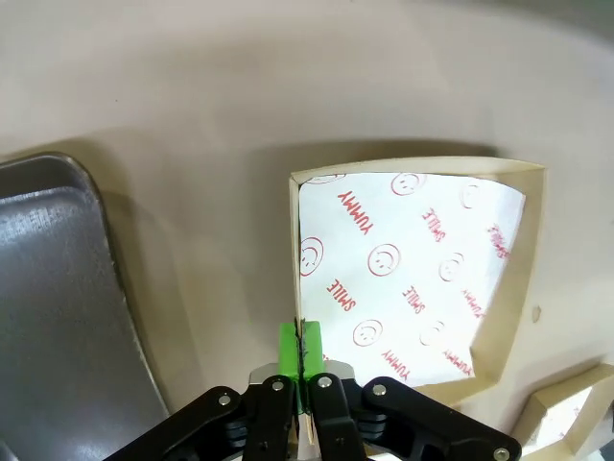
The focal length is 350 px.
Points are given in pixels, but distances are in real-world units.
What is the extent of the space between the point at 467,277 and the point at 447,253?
0.90 inches

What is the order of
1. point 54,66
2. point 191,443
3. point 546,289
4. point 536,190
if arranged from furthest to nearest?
point 546,289 > point 536,190 > point 54,66 > point 191,443

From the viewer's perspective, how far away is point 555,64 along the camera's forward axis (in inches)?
6.09

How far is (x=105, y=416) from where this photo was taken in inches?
8.09

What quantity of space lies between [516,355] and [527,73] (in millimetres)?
199

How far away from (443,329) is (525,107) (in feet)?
0.461

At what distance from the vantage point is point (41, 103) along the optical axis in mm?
140

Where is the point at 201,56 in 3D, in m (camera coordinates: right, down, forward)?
(-0.049, -0.084, 0.144)

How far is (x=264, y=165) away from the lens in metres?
0.163

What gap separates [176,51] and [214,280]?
11.9 centimetres

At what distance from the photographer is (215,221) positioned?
170 millimetres

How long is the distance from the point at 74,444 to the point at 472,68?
1.330ft

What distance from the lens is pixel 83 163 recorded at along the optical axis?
0.503 feet

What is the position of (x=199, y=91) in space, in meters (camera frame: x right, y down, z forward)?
(-0.051, -0.067, 0.149)

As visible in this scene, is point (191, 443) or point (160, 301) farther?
point (160, 301)

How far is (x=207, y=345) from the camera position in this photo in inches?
7.60

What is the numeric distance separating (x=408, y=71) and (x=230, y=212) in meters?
0.113

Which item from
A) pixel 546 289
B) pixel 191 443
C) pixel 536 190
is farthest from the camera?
pixel 546 289

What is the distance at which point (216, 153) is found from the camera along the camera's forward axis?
15.9cm

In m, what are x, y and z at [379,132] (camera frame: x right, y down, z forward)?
(0.036, -0.050, 0.162)

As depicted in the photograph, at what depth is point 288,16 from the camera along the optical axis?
0.141m

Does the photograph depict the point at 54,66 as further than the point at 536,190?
No

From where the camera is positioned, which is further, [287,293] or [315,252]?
[287,293]
